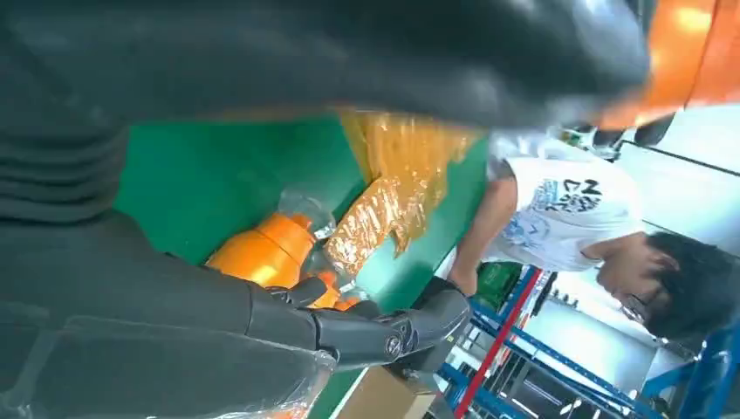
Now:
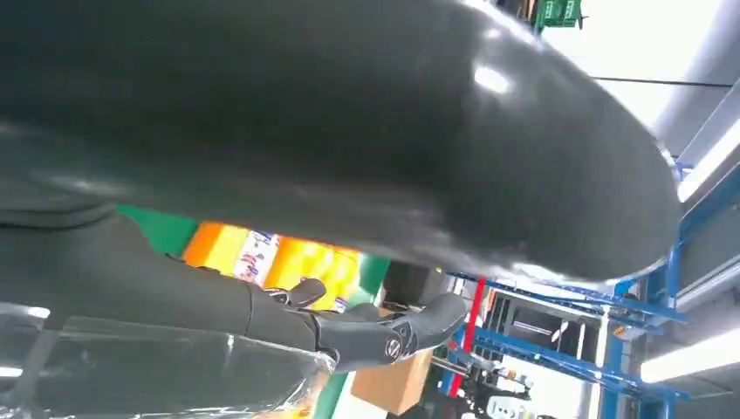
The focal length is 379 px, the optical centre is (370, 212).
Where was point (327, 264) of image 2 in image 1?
hidden
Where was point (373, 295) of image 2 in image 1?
hidden
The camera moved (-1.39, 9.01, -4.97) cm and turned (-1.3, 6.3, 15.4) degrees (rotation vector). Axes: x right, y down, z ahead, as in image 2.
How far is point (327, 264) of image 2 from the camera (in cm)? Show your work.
In image 1: hidden, so can't triangulate
Estimated depth ≈ 48.8 cm
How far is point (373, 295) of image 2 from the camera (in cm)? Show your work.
In image 1: hidden, so can't triangulate
Estimated depth ≈ 85.0 cm
